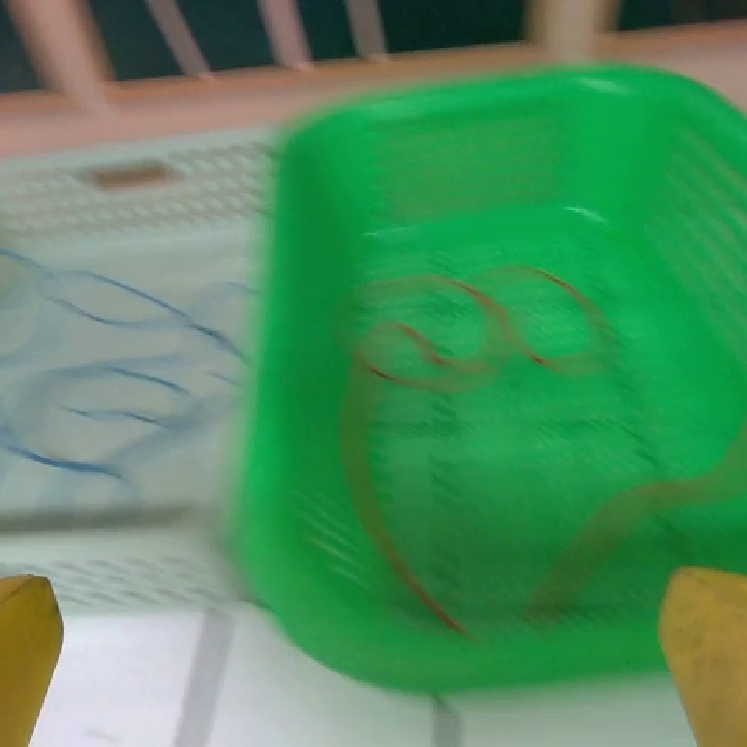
the green basket at (665, 241) side relative to gripper (left/right): right
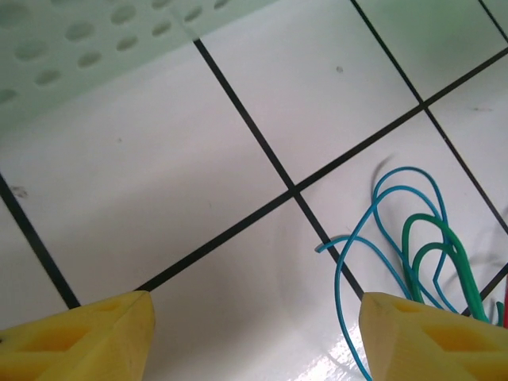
the pale green basket at (62, 47) side relative to gripper (left/right): left
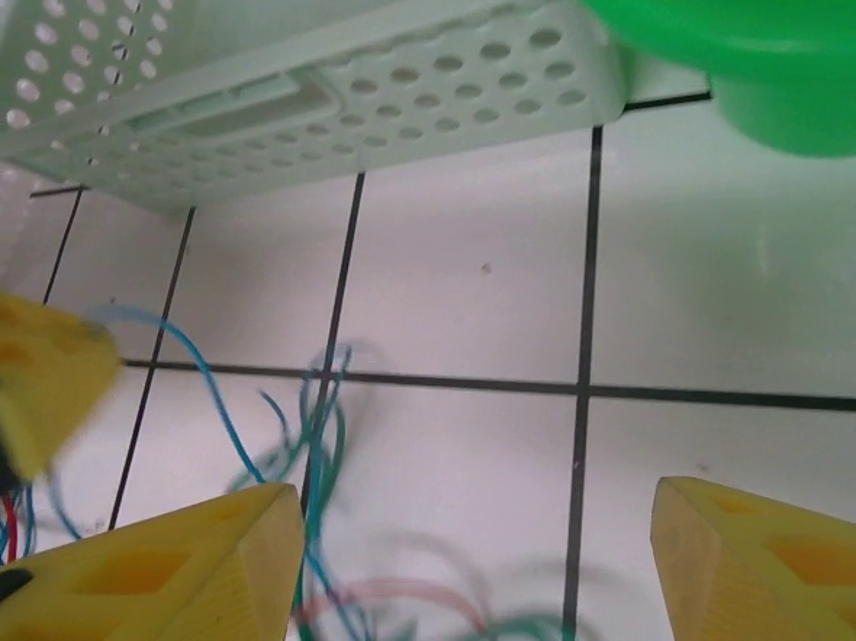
the pale green basket at (160, 110) side relative to gripper (left/right): left
